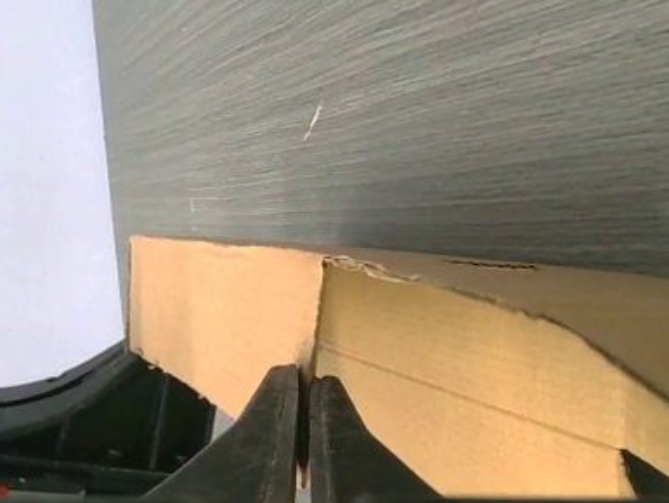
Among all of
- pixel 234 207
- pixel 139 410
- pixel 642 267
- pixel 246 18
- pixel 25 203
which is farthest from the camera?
pixel 25 203

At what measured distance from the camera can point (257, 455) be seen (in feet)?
0.304

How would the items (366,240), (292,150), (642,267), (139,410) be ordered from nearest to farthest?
(642,267) → (139,410) → (366,240) → (292,150)

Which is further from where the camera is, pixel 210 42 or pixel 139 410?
pixel 210 42

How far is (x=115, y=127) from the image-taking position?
0.658 metres

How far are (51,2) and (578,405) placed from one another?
0.701 meters

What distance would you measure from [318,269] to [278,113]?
248mm

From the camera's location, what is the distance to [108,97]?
0.665 m

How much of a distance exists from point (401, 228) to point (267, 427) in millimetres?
193

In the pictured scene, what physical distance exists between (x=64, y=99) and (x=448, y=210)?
1.931ft

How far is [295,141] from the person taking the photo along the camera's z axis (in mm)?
361

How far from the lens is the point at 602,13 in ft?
0.660

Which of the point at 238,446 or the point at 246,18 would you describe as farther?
the point at 246,18

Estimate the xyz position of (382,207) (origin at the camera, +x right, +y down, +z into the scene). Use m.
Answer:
(0.021, -0.019, 0.301)

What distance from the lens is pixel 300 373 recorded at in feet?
0.462

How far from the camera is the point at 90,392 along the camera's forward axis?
27.3 centimetres

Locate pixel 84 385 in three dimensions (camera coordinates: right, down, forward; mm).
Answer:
(-106, 57, 279)

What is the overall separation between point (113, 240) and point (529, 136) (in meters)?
0.619

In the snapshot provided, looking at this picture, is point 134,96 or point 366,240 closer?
point 366,240

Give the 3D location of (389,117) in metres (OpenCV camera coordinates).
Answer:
(0.023, -0.056, 0.290)

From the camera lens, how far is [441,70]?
261mm

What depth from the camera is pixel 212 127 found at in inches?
17.84

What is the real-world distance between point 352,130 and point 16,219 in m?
0.525
